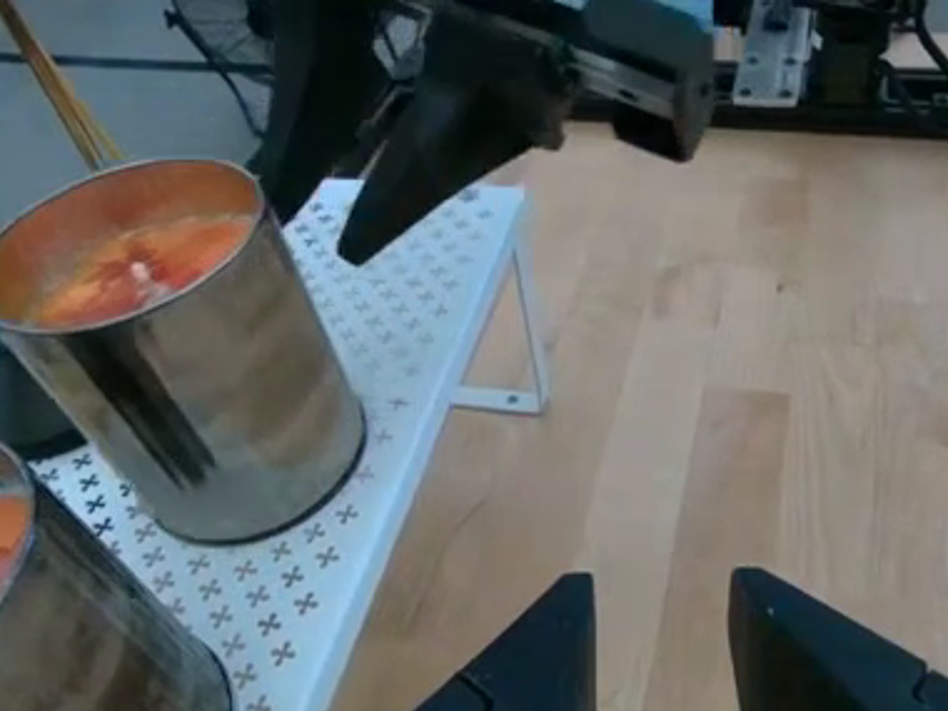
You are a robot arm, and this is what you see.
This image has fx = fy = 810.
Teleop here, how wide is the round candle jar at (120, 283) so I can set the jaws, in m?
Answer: ~0.068 meters
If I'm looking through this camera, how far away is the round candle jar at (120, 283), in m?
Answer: ~0.216 meters
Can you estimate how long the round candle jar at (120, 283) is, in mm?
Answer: ~113 millimeters
